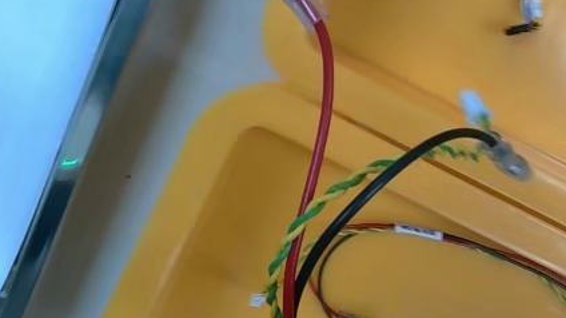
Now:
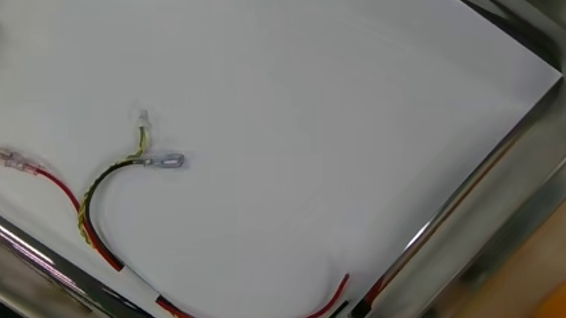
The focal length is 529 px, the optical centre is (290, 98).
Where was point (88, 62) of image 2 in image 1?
out of view
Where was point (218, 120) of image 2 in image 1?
out of view
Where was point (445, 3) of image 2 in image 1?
out of view
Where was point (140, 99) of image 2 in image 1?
out of view
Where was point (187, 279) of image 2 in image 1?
out of view
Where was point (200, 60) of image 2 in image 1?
out of view
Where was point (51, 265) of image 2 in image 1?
out of view
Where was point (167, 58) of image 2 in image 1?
out of view
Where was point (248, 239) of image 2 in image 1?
out of view
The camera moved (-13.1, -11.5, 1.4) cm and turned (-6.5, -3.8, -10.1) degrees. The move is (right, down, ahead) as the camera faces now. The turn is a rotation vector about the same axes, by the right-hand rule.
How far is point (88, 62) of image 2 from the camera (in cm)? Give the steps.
Same point in image 1: out of view, so can't triangulate
Depth by eye ~ 23.6 cm
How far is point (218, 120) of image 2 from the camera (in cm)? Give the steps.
Same point in image 1: out of view, so can't triangulate
Depth by eye ~ 23.6 cm
